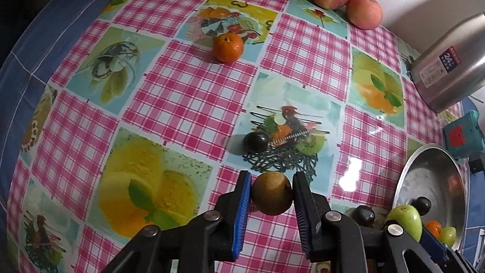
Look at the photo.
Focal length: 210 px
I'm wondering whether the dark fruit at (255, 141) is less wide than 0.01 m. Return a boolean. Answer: false
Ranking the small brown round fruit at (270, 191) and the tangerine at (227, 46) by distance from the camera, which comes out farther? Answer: It's the tangerine.
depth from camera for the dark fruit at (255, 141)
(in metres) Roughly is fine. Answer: It's 0.19 m away.
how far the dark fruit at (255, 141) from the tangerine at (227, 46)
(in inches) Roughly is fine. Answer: Roughly 4 in.
